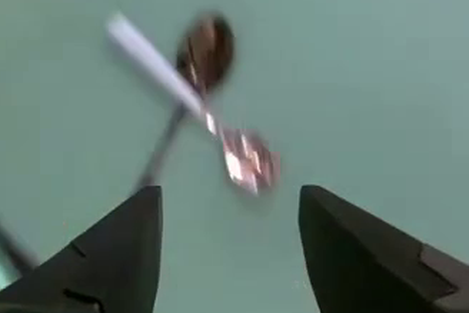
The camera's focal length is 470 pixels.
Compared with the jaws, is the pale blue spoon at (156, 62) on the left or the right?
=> Left.
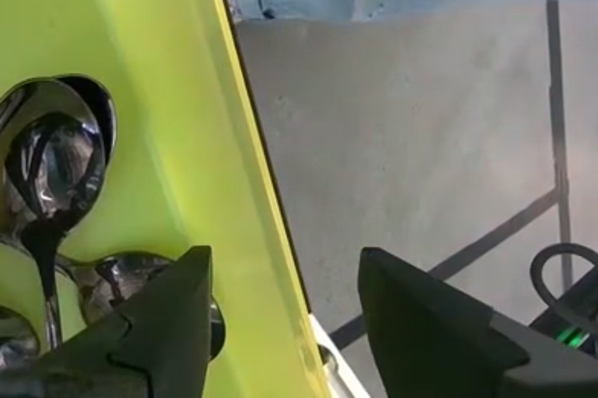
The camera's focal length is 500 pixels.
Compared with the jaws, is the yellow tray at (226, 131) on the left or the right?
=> Left.
